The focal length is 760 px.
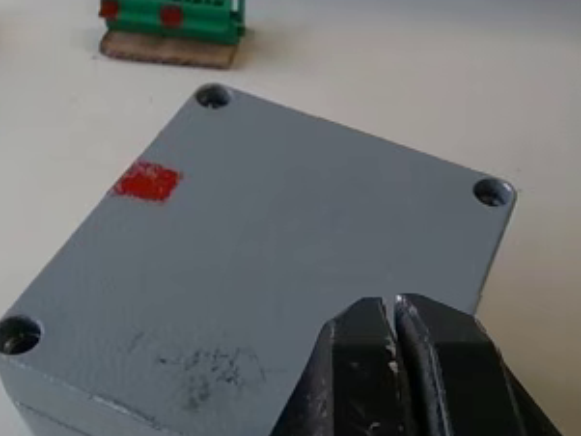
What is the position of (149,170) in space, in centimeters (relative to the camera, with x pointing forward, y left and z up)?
(15.1, 2.8, 0.9)

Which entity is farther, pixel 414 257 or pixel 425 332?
pixel 414 257

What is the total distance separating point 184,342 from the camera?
126 mm

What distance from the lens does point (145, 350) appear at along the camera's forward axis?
0.407ft

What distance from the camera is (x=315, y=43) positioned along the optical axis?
26.7 centimetres

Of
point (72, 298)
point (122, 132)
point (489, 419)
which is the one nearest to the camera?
point (489, 419)

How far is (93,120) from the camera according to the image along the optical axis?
239 mm

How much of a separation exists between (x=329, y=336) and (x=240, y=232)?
61mm

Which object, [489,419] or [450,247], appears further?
[450,247]

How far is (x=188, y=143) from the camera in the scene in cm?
15.7

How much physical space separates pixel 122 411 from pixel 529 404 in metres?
0.07

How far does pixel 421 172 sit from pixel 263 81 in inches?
4.37

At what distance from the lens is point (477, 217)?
147mm

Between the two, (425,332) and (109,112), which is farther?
(109,112)

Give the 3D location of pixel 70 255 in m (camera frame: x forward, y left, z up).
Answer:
(0.136, 0.039, -0.007)

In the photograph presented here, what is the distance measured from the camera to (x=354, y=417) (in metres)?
0.07

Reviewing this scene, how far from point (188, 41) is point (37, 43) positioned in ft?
0.17

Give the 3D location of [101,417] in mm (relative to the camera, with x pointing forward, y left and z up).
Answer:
(121, 30, -32)

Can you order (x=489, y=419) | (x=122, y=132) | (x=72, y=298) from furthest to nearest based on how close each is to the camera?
(x=122, y=132)
(x=72, y=298)
(x=489, y=419)

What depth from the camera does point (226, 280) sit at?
0.441ft

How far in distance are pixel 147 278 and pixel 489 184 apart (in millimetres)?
71

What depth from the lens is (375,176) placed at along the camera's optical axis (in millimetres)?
153

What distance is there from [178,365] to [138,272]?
0.02m
